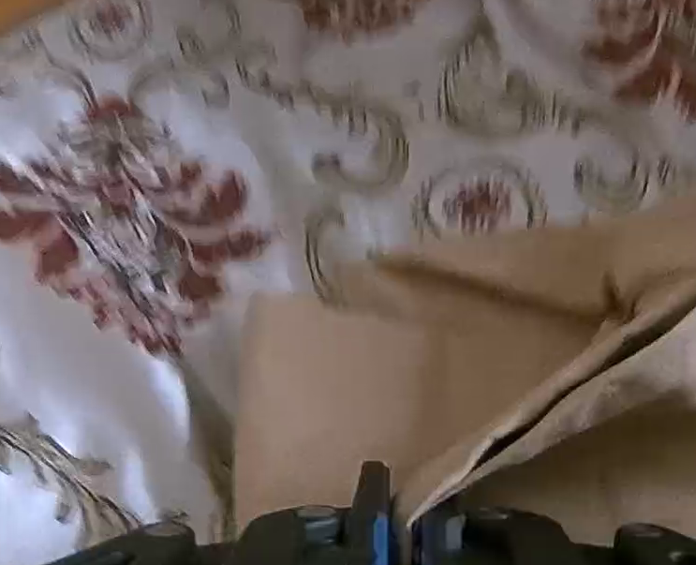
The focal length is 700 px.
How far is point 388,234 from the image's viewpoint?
1.149ft

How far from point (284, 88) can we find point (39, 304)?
226 millimetres

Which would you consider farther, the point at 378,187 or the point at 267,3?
the point at 267,3

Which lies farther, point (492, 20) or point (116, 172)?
point (492, 20)

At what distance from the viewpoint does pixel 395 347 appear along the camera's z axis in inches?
11.13

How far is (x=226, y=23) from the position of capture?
1.578 feet

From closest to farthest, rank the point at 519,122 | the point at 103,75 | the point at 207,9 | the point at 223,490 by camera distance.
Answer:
the point at 223,490 → the point at 519,122 → the point at 103,75 → the point at 207,9

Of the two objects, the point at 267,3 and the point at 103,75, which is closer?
the point at 103,75

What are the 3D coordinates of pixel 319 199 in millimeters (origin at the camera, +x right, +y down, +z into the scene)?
(-16, -45, 378)

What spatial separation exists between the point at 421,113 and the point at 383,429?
8.87 inches

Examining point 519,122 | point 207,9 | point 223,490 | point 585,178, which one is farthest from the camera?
point 207,9

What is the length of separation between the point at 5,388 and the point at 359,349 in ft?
0.529

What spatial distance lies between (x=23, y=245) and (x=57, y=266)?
2.5cm

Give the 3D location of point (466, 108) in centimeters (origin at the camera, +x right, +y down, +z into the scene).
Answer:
(6.9, -10.5, 40.3)

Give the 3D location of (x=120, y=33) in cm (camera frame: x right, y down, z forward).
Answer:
(-16.1, -17.5, 44.8)

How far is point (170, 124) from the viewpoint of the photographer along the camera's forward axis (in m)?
0.418

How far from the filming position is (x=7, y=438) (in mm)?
271

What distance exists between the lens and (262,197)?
0.395m

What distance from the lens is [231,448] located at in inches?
11.41

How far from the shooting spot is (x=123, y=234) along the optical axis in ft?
1.167

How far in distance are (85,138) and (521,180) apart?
0.256 m

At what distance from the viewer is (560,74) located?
382 millimetres

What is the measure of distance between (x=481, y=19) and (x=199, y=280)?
256 millimetres
